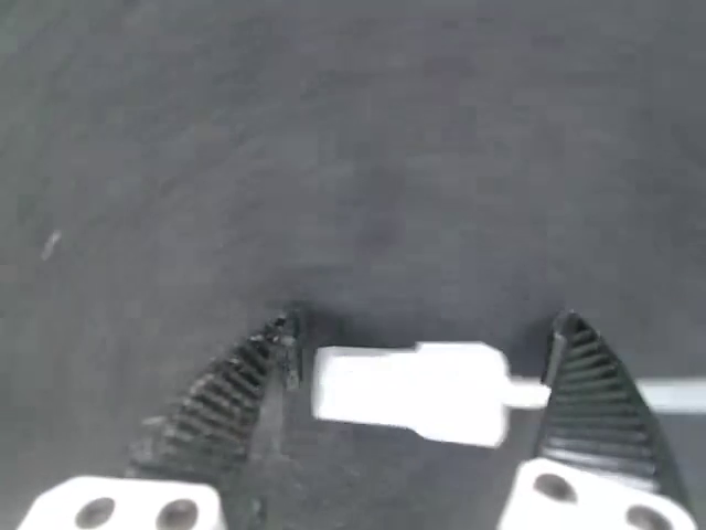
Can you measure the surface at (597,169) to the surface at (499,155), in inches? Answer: Roughly 0.8in.
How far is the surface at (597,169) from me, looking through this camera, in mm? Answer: About 105mm from the camera.
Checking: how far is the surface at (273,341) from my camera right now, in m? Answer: The camera is 0.111m from the surface at (273,341).
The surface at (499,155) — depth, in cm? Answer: 10.5cm or so.
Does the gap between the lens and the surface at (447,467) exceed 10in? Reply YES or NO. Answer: NO
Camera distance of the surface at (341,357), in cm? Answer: The surface at (341,357) sits about 12.7cm away.
